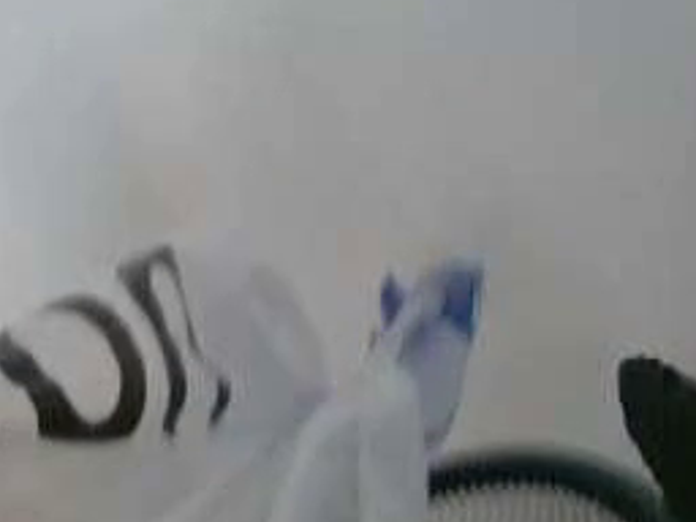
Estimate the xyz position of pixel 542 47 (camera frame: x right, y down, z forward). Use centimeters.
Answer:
(8.1, -6.9, 42.0)

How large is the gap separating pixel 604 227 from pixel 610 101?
0.151ft

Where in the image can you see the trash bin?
(569, 520)

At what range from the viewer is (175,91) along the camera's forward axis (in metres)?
0.499

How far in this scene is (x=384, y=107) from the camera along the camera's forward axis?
1.501 feet

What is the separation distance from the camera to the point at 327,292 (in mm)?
512

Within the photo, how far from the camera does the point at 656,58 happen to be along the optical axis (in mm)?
406

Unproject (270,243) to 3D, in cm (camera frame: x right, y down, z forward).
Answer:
(-4.6, -0.8, 51.4)

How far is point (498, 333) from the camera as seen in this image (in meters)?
0.483

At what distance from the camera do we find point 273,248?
514mm

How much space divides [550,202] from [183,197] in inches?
8.12

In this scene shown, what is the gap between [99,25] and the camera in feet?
1.644

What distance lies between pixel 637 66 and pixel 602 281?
0.263 feet

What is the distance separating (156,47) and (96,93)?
0.053 meters

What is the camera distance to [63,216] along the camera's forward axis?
1.870 feet
